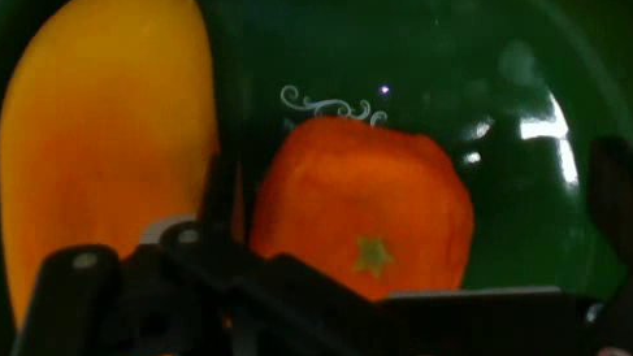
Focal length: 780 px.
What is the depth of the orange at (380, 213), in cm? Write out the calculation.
Real size ≈ 5.2 cm
Edges: (262, 185), (471, 236)
Size in the image = sqrt((471 - 262)^2 + (236 - 185)^2) = 215 px
Depth = focal length * real size / size in the image = 780 * 5.2 / 215 = 18.9 cm
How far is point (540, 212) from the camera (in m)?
0.232
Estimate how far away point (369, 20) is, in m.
0.233
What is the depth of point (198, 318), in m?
0.131
